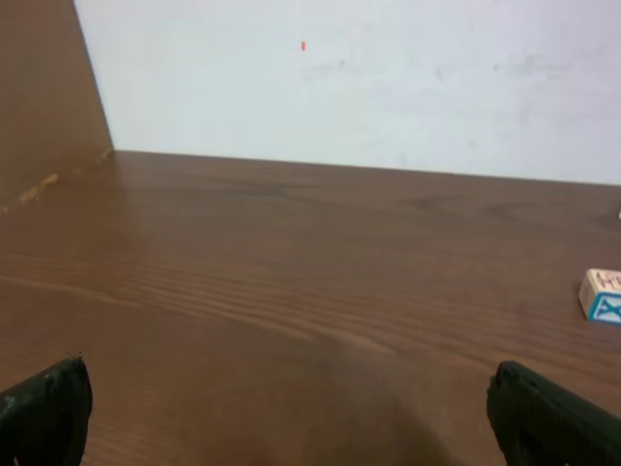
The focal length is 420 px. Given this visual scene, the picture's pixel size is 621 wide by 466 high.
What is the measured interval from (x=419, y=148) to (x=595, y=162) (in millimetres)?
215

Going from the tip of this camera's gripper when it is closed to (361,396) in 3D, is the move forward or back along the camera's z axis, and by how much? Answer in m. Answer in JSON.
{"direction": "forward", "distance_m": 0.194}

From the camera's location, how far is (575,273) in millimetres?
397

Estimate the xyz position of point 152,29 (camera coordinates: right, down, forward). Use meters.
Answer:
(-0.232, -0.297, 0.599)

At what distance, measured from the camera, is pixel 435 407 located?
0.28 metres

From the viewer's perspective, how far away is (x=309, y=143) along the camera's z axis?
63.2 cm

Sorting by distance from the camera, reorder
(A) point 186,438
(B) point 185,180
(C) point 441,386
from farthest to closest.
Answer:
1. (B) point 185,180
2. (C) point 441,386
3. (A) point 186,438

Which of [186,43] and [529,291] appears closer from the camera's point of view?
[529,291]

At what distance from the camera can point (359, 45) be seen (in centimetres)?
54.4

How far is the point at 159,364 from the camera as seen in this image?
1.033 ft

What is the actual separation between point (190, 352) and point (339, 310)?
0.419 feet

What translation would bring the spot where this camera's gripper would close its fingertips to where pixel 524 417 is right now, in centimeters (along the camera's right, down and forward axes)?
(4.7, 0.2, -1.1)

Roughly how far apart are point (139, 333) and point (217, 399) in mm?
102

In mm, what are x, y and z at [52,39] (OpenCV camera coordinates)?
(-366, -274, 574)

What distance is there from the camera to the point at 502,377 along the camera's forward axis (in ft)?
0.30

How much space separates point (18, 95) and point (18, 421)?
0.62 m

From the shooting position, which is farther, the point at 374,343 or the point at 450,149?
the point at 450,149

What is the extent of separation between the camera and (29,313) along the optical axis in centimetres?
36.8

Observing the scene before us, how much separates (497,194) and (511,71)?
0.486ft

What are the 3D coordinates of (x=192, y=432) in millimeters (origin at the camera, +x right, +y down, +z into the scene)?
(-77, 129, 266)

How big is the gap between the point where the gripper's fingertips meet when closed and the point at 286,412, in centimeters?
20.2

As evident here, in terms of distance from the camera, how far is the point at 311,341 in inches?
13.11

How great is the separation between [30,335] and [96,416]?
0.12m

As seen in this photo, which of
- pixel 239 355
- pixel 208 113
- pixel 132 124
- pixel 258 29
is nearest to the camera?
pixel 239 355

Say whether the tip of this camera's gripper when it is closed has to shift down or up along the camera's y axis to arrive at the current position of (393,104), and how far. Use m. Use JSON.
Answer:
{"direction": "up", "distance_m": 0.207}

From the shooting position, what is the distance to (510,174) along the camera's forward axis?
578 mm

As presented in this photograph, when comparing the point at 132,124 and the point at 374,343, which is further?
the point at 132,124
